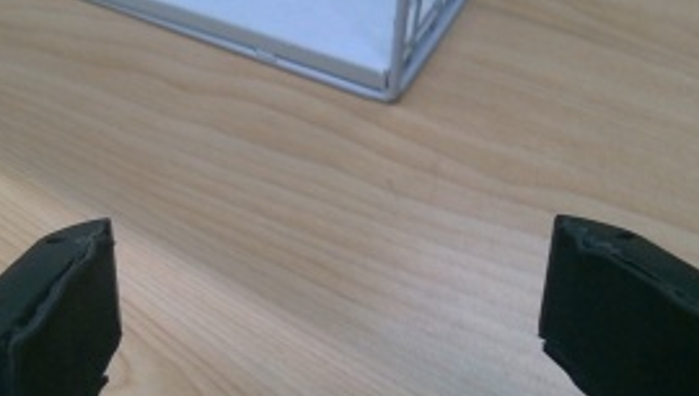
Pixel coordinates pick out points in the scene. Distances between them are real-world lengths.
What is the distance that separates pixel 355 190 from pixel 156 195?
0.073 metres

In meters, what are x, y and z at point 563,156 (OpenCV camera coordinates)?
(0.077, -0.015, 0.216)

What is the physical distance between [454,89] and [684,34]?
10.4 cm

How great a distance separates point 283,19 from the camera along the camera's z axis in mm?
239

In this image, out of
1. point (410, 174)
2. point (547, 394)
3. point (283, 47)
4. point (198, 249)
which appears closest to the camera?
point (547, 394)

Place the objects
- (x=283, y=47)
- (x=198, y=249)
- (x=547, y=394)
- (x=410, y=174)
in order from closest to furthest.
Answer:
(x=547, y=394), (x=198, y=249), (x=410, y=174), (x=283, y=47)

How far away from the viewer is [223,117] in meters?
0.224

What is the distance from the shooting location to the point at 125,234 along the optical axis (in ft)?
0.624

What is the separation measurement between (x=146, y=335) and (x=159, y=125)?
9.0 centimetres

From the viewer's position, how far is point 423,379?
0.165 m

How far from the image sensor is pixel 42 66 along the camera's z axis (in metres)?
0.242

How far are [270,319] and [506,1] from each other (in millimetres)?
187

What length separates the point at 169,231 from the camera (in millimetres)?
191

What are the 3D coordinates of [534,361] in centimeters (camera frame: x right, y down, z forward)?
(5.3, 4.7, 17.0)

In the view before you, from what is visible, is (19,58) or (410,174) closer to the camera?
(410,174)

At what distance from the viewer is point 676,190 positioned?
0.208 meters

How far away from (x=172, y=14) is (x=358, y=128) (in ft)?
0.341

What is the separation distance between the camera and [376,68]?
0.723ft

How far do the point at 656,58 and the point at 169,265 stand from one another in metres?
0.212

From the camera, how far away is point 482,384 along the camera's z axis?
0.165 m

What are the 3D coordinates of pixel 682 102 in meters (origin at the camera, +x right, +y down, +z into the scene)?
(0.127, -0.037, 0.233)

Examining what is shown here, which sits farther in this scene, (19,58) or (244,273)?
(19,58)

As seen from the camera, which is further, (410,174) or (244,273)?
(410,174)
